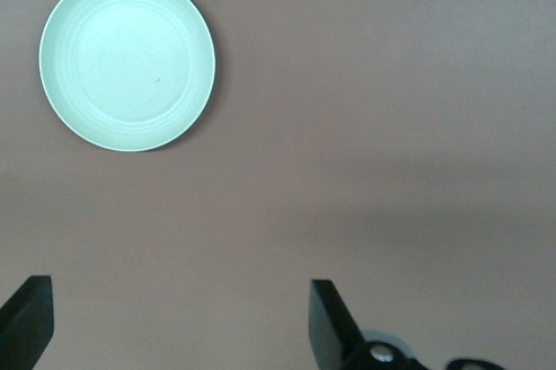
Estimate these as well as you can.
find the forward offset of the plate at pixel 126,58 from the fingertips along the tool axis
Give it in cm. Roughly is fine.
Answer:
42 centimetres
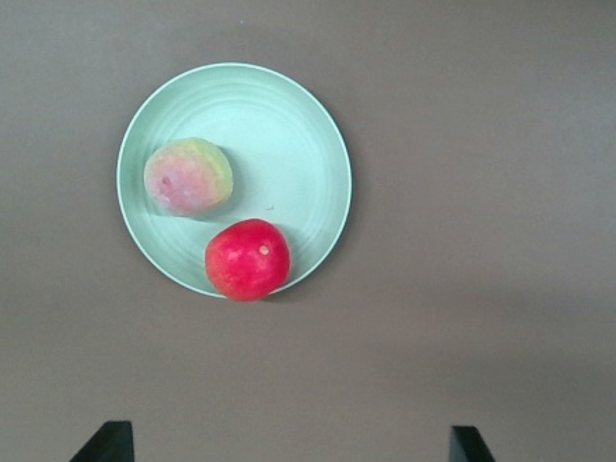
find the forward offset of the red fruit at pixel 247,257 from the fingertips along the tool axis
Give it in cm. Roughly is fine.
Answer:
32 centimetres
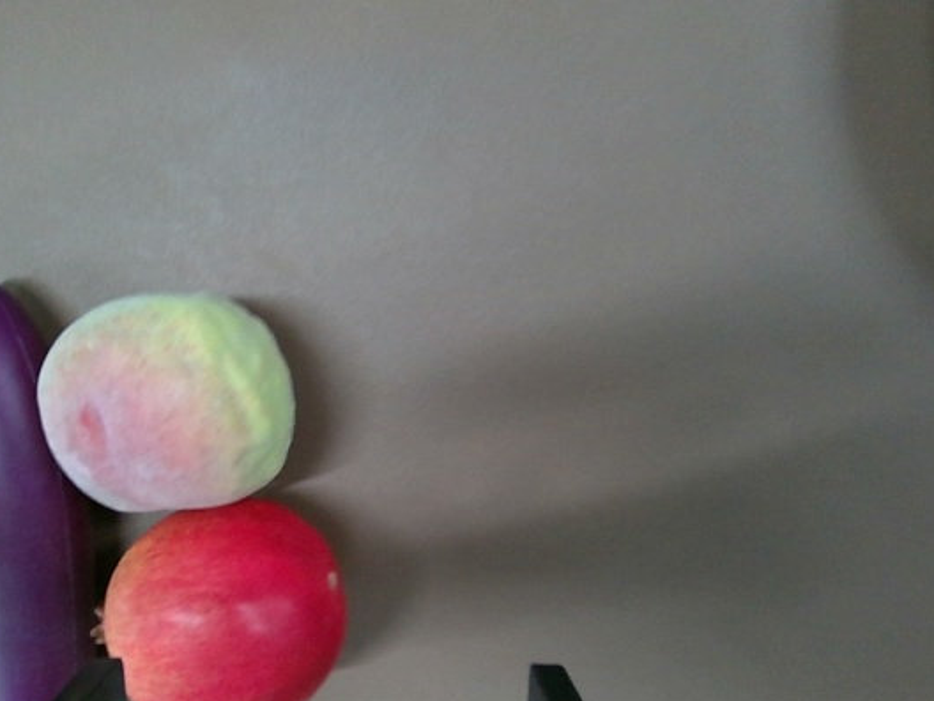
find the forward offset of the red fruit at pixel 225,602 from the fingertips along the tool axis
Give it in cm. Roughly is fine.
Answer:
4 centimetres
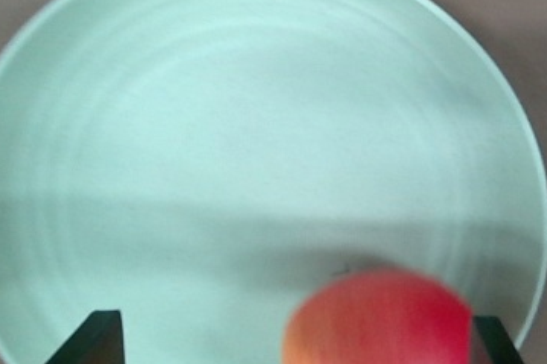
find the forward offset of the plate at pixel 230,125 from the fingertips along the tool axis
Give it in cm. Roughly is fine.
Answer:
8 centimetres
